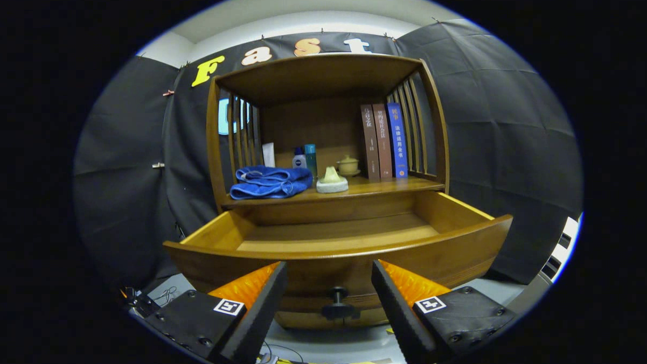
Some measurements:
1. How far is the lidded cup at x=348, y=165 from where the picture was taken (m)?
0.586 meters.
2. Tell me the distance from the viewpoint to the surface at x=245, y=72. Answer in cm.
33.3 centimeters.
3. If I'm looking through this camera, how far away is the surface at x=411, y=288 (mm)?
79 millimeters.
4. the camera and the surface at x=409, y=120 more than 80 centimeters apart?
No.
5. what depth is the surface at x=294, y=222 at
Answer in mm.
473 millimeters.
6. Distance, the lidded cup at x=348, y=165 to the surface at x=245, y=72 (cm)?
46.0 centimeters.
